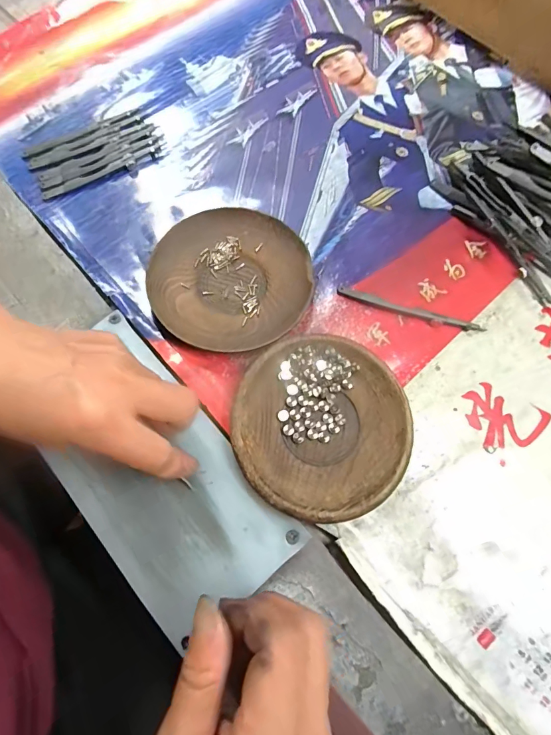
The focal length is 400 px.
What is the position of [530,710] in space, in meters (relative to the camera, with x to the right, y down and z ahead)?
(0.136, 0.182, 0.212)

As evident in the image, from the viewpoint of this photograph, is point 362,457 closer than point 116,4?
Yes

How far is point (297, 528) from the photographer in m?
0.238

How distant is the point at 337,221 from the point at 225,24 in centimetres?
25.3

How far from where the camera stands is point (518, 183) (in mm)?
294

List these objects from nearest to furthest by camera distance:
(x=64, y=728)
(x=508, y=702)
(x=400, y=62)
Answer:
1. (x=508, y=702)
2. (x=64, y=728)
3. (x=400, y=62)

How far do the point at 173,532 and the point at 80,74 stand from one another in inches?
16.50

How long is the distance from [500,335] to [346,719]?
25.3cm

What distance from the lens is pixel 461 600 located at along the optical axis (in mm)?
229

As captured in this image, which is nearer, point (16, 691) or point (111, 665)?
point (16, 691)

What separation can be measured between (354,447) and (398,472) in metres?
0.030

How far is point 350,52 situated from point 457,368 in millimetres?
318

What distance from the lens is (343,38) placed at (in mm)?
379

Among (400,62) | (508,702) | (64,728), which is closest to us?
(508,702)

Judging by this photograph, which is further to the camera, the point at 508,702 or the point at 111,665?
the point at 111,665

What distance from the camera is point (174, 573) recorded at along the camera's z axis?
231 mm

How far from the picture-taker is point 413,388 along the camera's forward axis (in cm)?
27.0

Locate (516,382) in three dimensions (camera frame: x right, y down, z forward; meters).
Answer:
(0.166, 0.010, 0.273)

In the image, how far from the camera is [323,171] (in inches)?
13.15

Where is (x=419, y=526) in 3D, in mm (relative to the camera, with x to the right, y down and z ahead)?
(88, 97, 243)

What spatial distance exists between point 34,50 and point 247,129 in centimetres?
23.4

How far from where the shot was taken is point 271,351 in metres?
0.264

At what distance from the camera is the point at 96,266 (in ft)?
0.992
